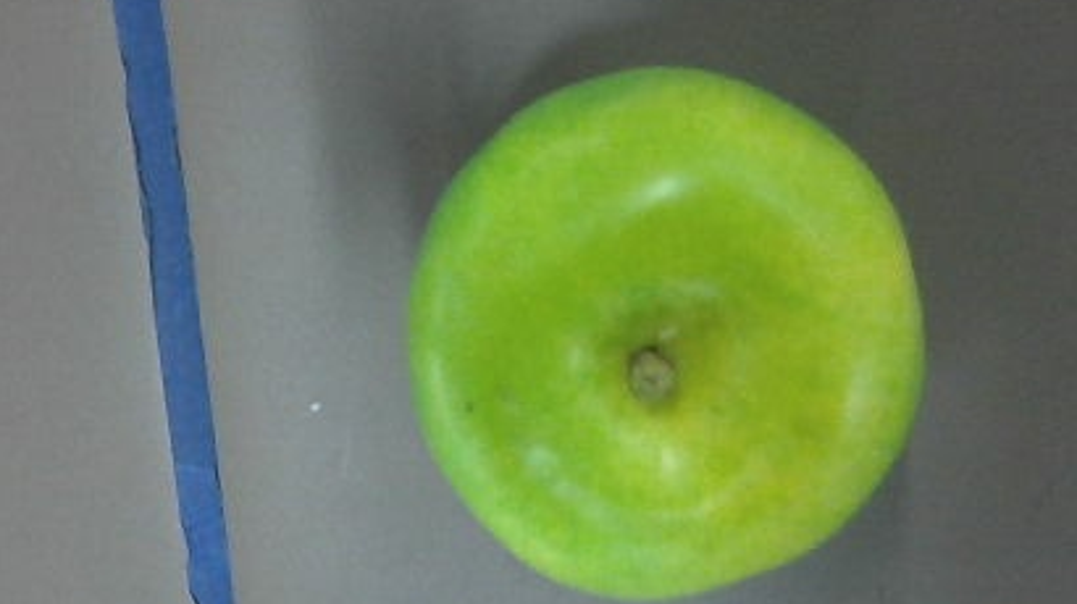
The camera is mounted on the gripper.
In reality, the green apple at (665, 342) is 7 cm wide.
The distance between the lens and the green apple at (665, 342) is 16 cm.
